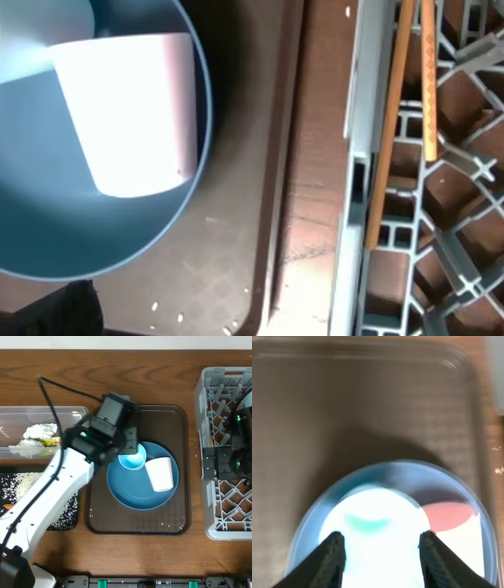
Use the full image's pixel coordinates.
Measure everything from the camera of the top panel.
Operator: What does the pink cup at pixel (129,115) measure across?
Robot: approximately 6.5 cm
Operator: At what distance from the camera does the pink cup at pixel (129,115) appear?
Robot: approximately 24.5 cm
